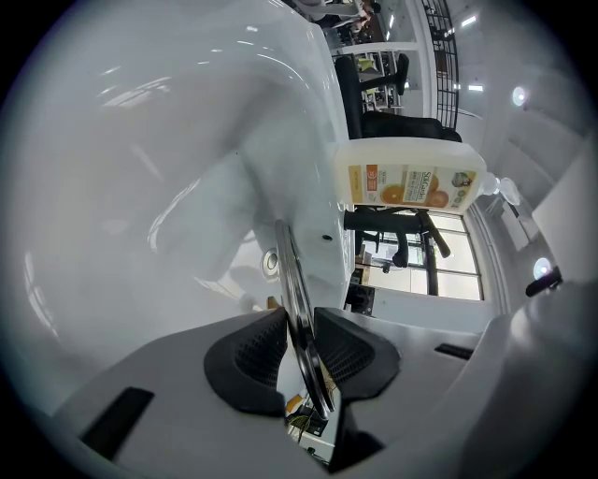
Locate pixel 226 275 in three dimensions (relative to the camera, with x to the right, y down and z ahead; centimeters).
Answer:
(-9.8, 4.8, 17.2)

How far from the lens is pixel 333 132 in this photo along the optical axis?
6.46 inches

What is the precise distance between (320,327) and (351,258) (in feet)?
1.242

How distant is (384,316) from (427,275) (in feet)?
5.540

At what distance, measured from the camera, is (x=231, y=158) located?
0.457ft

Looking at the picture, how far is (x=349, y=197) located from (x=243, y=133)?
0.561 ft

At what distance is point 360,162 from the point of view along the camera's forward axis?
0.524 ft

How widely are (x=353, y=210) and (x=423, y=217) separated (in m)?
0.143

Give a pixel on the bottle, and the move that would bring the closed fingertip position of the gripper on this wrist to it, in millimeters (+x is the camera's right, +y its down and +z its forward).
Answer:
[411, 182], offset (139, -128, 41)

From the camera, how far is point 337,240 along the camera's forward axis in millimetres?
271

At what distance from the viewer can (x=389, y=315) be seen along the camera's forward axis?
271.1cm

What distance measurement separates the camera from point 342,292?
42.2 centimetres

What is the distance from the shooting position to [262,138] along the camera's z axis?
0.142 metres

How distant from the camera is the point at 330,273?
1.199 feet

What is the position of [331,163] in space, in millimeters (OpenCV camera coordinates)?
(41, -100, 170)

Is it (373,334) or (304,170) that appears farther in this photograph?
(304,170)

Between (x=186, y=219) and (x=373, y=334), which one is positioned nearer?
(x=373, y=334)

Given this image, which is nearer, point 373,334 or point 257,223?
point 373,334
